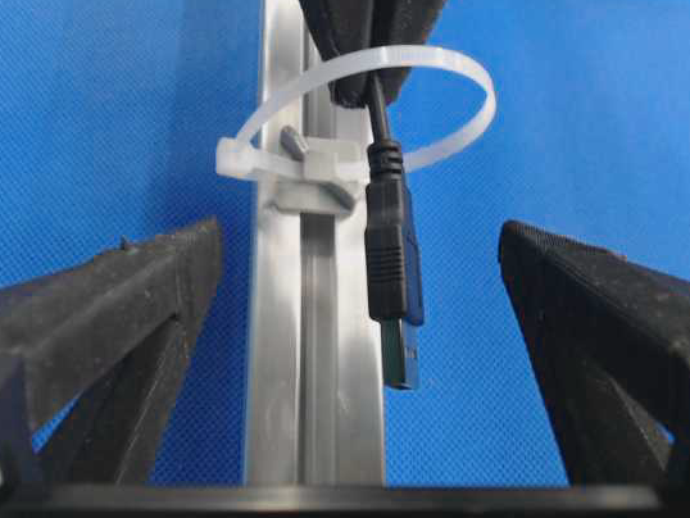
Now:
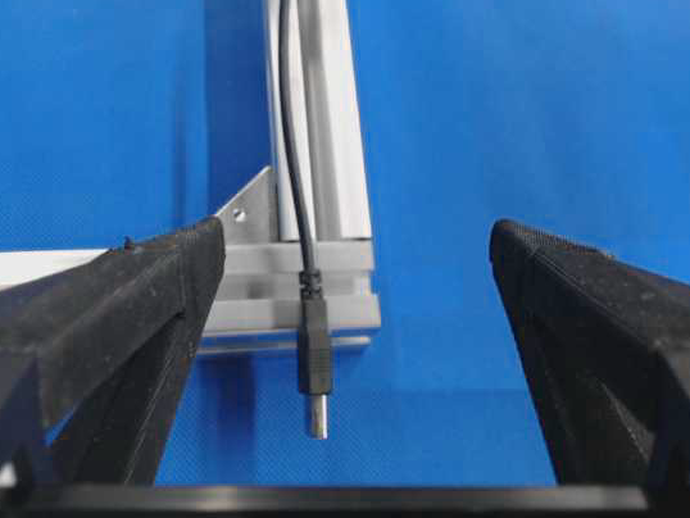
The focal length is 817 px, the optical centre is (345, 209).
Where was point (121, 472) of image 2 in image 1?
on the gripper
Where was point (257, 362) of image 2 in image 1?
out of view
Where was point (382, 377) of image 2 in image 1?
out of view
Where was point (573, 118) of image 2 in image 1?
out of view
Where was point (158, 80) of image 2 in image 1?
hidden
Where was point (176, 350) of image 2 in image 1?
on the gripper
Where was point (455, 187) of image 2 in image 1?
out of view
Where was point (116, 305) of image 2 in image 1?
on the gripper
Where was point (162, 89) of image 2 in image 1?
hidden
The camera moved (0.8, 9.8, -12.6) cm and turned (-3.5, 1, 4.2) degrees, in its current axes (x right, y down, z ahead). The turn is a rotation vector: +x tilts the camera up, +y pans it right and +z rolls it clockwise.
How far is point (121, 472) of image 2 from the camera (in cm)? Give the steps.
Same point in image 1: it moves with the camera, so can't triangulate
Depth by eye ≈ 11.3 cm
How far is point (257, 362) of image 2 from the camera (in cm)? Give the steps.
Same point in image 1: out of view, so can't triangulate
Depth by eye ≈ 26.9 cm
